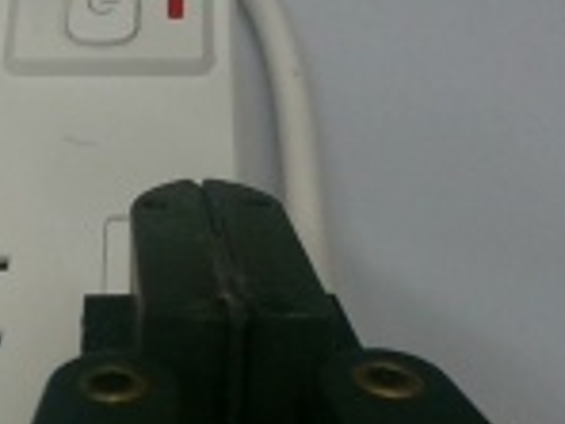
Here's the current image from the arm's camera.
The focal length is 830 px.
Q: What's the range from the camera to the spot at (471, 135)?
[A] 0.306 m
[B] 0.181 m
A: B
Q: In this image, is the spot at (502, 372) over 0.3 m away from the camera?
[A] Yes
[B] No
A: B
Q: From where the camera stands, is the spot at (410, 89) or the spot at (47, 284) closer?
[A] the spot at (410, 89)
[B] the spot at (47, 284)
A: B
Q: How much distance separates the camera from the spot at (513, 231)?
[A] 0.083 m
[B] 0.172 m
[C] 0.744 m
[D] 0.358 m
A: B
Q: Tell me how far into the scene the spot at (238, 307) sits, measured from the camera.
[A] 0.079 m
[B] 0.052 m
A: A
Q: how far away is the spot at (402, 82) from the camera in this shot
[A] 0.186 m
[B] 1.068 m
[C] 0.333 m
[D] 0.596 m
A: A
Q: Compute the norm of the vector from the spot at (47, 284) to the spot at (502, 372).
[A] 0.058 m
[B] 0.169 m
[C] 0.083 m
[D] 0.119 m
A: C
